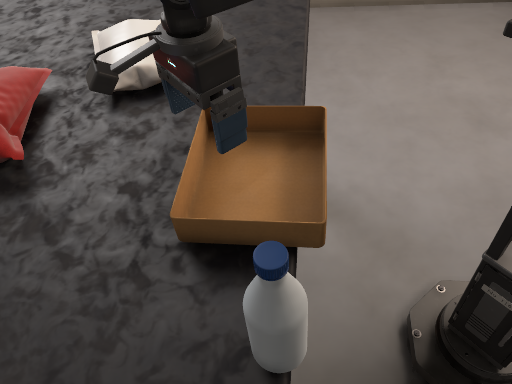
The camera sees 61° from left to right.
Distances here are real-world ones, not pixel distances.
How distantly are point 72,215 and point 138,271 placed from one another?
0.564 ft

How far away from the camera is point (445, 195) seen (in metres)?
1.62

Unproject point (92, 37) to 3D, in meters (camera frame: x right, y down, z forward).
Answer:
(-0.395, -0.373, 1.045)

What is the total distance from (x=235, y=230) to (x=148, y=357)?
19.8cm

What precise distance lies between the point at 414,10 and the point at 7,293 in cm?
268.1

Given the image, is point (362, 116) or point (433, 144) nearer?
point (433, 144)

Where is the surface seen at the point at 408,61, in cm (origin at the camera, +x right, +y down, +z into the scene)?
(79.1, -67.7, 224.2)

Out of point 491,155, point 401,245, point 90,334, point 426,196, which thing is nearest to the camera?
point 90,334

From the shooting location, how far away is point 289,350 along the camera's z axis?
0.46m

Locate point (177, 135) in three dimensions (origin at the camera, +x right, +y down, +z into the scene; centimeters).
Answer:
(-14.9, -10.7, 82.1)

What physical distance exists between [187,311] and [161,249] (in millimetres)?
114

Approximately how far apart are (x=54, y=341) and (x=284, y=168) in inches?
16.71

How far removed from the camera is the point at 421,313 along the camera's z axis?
1.27 metres

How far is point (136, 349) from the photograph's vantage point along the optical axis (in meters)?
0.54

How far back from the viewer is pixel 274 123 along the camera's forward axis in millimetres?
787

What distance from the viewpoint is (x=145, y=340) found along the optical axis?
55.1cm

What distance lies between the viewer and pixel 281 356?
469mm

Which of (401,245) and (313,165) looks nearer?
(313,165)

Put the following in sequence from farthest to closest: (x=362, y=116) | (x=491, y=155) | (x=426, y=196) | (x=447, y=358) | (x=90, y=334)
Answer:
(x=362, y=116) > (x=491, y=155) > (x=426, y=196) > (x=447, y=358) > (x=90, y=334)

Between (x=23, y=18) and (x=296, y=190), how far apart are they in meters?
1.02

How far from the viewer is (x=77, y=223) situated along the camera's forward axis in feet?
2.27

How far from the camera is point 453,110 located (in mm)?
1950

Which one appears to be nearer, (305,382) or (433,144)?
(305,382)
